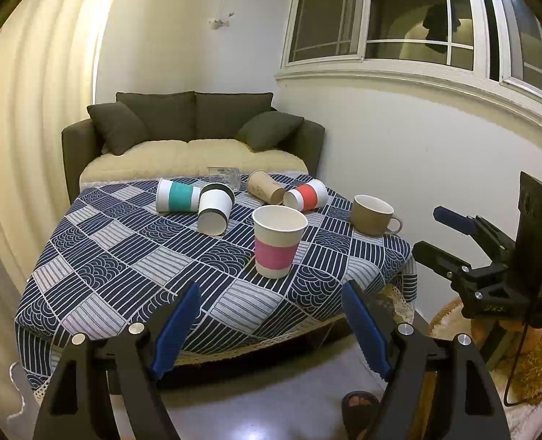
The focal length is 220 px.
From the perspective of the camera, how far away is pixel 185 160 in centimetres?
96.2

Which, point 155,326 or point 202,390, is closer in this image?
point 155,326

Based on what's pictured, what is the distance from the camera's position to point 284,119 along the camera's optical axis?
115.5 centimetres

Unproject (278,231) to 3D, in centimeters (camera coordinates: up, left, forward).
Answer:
(-1.5, -1.0, 28.0)

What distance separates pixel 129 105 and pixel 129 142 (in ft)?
1.059

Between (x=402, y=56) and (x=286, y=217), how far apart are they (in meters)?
0.950

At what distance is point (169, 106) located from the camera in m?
1.182

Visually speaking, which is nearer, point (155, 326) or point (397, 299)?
point (155, 326)

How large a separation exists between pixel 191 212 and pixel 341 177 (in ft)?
2.762

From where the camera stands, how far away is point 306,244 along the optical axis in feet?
1.376

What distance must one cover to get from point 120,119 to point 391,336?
1294 mm

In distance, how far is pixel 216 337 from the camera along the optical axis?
0.266 metres

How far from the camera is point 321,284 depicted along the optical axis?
33.6 cm

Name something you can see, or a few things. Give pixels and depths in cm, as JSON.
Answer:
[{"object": "pink-banded cup", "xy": [279, 241], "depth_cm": 29.0}, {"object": "bench", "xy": [101, 270], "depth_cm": 27.4}]

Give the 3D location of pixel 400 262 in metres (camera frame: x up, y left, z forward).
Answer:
(-0.092, -0.287, 0.432)

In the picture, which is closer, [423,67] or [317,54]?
[423,67]

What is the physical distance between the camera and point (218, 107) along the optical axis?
51.78 inches

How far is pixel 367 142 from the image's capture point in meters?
0.901
